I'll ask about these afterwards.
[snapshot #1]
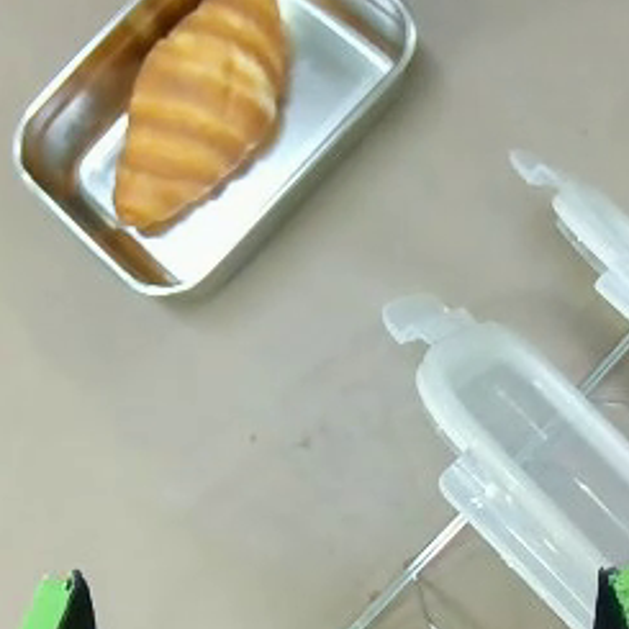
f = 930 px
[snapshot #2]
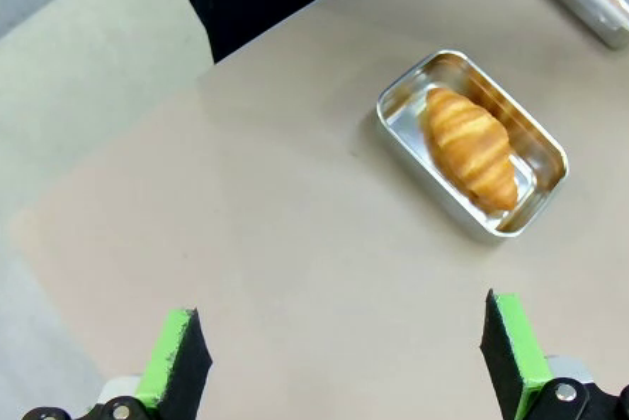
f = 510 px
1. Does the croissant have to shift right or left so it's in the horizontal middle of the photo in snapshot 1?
right
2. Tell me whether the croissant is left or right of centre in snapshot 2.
right
